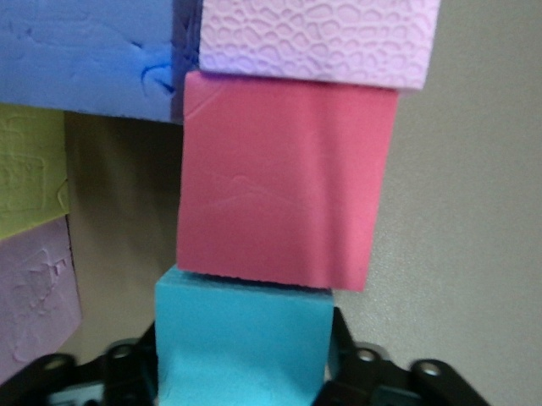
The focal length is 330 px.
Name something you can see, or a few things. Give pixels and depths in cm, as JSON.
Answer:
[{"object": "red block", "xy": [283, 177], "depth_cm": 9.3}, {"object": "pink block", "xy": [318, 37], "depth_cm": 8.2}, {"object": "yellow block", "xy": [30, 170], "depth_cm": 13.3}, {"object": "blue block", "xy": [85, 55], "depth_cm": 9.0}, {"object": "cyan block", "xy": [244, 337], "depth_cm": 10.6}]

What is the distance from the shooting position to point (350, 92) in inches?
3.39

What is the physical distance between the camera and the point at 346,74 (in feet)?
0.273

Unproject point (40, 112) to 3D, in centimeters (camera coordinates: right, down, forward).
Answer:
(-9.9, -4.0, 13.8)

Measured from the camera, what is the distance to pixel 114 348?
10.5 cm

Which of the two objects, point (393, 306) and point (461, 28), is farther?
point (393, 306)

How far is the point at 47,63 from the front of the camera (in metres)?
0.092

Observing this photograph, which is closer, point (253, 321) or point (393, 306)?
point (253, 321)

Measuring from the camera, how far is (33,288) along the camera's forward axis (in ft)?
0.456

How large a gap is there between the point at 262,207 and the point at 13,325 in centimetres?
11.5

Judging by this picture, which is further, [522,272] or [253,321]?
[522,272]

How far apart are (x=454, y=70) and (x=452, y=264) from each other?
0.286ft

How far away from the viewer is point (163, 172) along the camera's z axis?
15.7cm

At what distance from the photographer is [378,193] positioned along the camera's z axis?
0.302 feet

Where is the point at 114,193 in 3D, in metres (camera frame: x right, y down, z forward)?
(-0.078, -0.007, 0.161)

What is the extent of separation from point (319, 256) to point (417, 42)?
0.062 m

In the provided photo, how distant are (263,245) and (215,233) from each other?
15 mm

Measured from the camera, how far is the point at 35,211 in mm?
137
